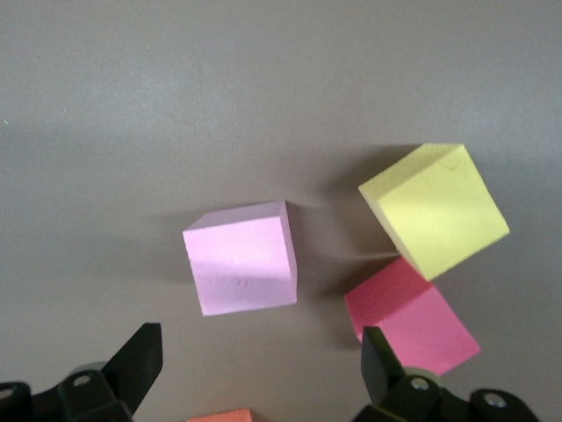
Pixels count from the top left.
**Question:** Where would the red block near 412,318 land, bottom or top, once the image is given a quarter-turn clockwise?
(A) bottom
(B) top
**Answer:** (A)

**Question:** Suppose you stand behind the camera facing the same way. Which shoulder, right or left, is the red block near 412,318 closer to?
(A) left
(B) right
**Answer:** (B)

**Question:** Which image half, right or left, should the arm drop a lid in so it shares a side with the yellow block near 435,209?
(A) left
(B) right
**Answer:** (B)

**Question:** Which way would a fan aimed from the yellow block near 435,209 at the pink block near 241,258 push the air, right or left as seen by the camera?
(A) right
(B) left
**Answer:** (B)

